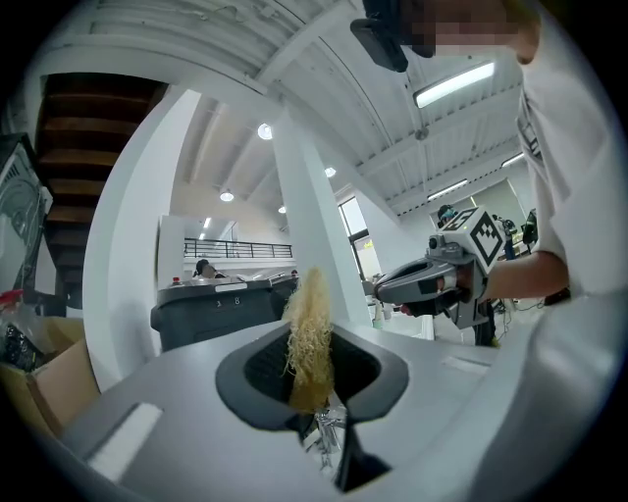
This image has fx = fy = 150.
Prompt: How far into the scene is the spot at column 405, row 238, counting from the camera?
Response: 4.65 m

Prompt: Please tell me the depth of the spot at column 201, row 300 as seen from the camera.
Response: 0.46 m

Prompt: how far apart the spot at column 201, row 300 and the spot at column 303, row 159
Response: 0.85 m

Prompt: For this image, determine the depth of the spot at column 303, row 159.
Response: 0.77 m

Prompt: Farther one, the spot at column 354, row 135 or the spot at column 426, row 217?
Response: the spot at column 426, row 217

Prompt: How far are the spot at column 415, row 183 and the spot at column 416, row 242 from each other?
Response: 2.25 m

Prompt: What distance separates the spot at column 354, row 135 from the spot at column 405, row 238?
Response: 4.27 m

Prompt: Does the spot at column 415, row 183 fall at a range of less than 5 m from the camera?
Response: yes

